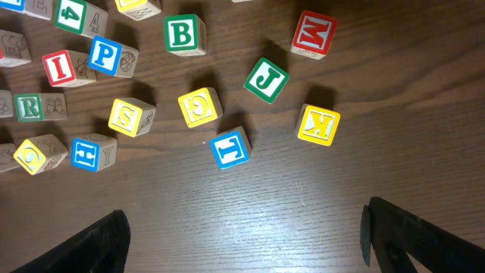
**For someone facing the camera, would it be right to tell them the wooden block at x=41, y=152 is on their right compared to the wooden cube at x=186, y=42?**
yes

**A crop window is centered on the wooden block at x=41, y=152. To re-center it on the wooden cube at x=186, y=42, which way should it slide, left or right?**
right

